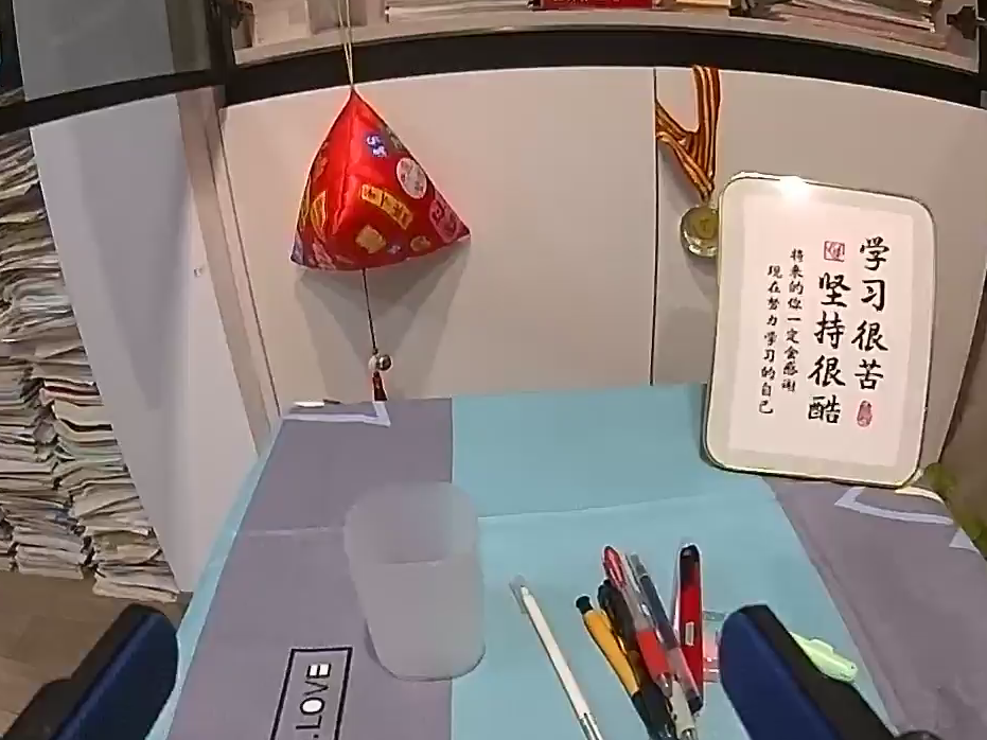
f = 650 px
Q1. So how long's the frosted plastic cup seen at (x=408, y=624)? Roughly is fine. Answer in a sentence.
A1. The estimated length of the frosted plastic cup seen at (x=408, y=624) is 0.11 meters.

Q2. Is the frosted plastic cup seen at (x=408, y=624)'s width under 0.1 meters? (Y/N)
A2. Y

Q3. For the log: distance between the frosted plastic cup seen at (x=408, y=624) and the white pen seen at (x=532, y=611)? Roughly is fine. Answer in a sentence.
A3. The estimated distance from the white pen seen at (x=532, y=611) to the frosted plastic cup seen at (x=408, y=624) is 0.10 meters.

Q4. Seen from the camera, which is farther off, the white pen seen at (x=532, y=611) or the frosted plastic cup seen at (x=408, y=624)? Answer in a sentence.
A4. Measured from the camera, the farther of the white pen seen at (x=532, y=611) and the frosted plastic cup seen at (x=408, y=624) is the white pen.

